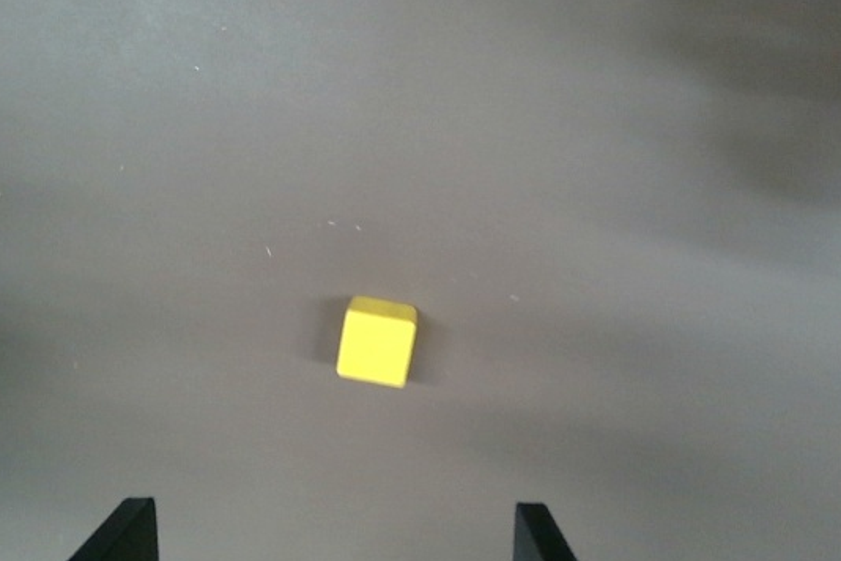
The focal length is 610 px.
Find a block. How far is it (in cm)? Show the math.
Pixel: (380, 328)
Endpoints: (369, 382), (384, 302)
Size in pixels = √((384 − 369)² + (382 − 302)²) = 81 px
Physical size ≈ 6.1 cm
Distance = focal length × physical size ÷ size in pixels = 610 × 6.1 ÷ 81 = 45.9 cm
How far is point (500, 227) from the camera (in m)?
0.460
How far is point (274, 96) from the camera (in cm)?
44.8
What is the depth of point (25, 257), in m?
0.488
